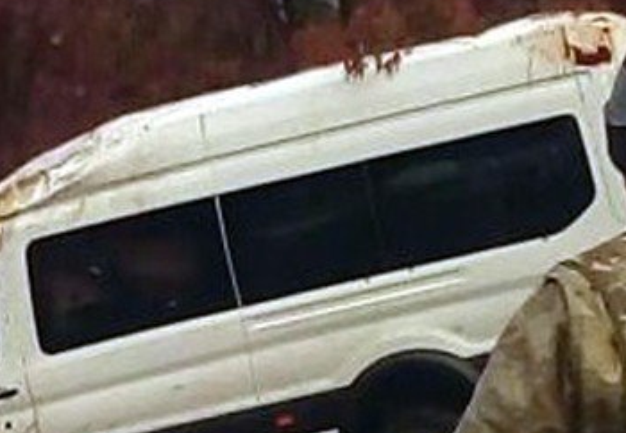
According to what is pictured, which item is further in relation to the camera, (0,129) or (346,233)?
(0,129)

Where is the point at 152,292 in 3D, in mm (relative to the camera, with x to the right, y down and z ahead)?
(-863, 410, 14586)

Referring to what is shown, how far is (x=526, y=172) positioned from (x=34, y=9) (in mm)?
8095

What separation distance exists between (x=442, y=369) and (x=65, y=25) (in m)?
7.97

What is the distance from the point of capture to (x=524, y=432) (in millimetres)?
2979

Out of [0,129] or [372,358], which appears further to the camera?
[0,129]

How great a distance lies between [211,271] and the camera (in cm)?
1449

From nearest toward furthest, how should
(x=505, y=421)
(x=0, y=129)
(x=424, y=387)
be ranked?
(x=505, y=421) → (x=424, y=387) → (x=0, y=129)

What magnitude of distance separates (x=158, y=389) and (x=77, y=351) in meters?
0.53

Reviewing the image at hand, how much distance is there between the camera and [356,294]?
14.3 m

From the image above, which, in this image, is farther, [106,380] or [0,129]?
[0,129]

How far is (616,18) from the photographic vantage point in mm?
14617

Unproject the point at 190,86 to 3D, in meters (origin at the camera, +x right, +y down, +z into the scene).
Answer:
(-0.86, -0.91, 19.02)

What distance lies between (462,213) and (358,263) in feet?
2.03

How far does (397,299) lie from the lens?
14.3 meters

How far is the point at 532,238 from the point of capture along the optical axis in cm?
1410

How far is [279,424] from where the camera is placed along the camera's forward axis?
46.9ft

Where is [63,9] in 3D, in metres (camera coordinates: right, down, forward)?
(-1.97, -1.64, 21.38)

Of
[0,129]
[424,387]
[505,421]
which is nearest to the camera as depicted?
[505,421]

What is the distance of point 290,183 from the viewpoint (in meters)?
14.4

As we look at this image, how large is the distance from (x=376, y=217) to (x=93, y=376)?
1763 mm

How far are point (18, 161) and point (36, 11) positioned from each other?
217cm

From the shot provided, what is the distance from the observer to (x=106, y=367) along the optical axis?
574 inches
